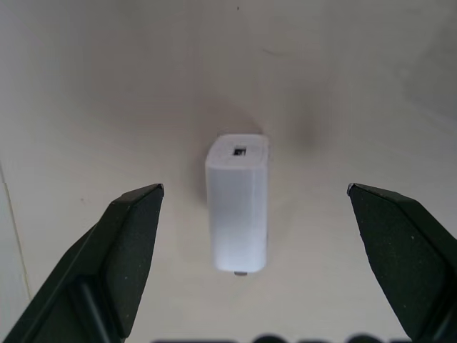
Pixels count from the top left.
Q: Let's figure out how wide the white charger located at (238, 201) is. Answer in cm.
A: It measures about 2.4 centimetres.
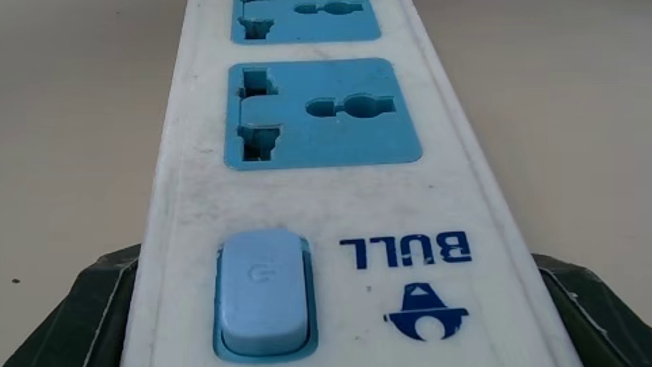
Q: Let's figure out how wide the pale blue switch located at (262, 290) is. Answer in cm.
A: It measures about 1.1 centimetres.
